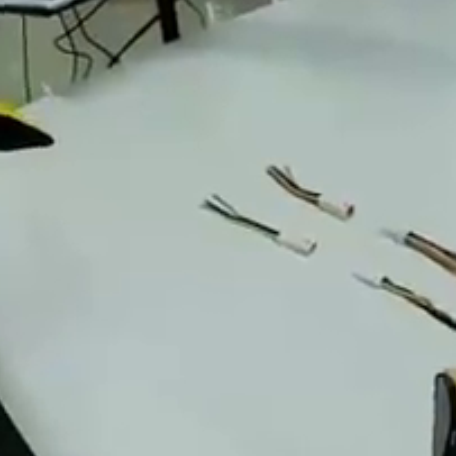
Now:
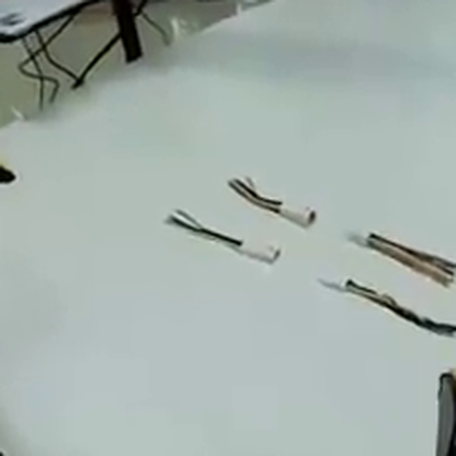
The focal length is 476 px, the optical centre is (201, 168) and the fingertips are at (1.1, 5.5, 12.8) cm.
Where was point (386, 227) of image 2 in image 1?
[424, 228]
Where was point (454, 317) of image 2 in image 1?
out of view
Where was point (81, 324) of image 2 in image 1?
[109, 302]
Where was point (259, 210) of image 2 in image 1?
[297, 200]
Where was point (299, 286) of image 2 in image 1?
[334, 280]
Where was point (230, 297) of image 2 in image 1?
[261, 287]
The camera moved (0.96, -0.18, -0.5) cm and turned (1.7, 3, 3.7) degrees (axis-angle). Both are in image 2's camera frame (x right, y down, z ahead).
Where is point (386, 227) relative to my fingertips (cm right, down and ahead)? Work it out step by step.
In image 1: (424, 228)
Lens distortion: too large to triangulate
Depth by eye ≈ 32.1 cm
Right of the camera ≈ 13.3 cm
Down from the camera ≈ 4.2 cm
From the fingertips = (right, down, depth) − fingertips = (13.3, 4.2, 32.1) − (1.1, 5.5, 12.8) = (12.2, -1.3, 19.3) cm
If I closed now, would that point be between the fingertips? no
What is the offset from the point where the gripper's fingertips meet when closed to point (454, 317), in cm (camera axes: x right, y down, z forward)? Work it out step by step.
In image 1: out of view, so can't triangulate
Depth by eye ≈ 24.1 cm
Right of the camera ≈ 14.9 cm
Down from the camera ≈ 8.8 cm
From the fingertips = (right, down, depth) − fingertips = (14.9, 8.8, 24.1) − (1.1, 5.5, 12.8) = (13.8, 3.3, 11.3) cm
If I closed now, would that point be between the fingertips? no
